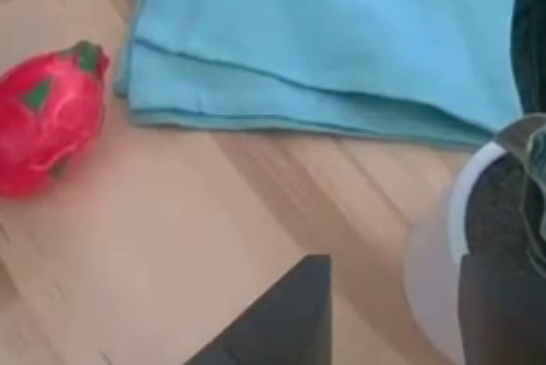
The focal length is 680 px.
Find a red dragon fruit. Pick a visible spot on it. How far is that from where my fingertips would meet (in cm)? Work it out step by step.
Where the fingertips would meet: at (405, 275), depth ~ 10.9 cm
Red dragon fruit: at (38, 122), depth ~ 27.9 cm
Ahead = object depth - fingertip depth = 27.9 - 10.9 = 17.0 cm
Right of the fingertips ~ -13.5 cm
Down from the fingertips ~ -3.4 cm
Total distance = sqrt(ahead**2 + right**2 + down**2) = sqrt(17.0**2 + (-13.5)**2 + (-3.4)**2) = 22.0 cm
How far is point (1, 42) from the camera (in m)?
0.337
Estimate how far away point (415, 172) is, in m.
0.347
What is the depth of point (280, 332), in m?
0.076
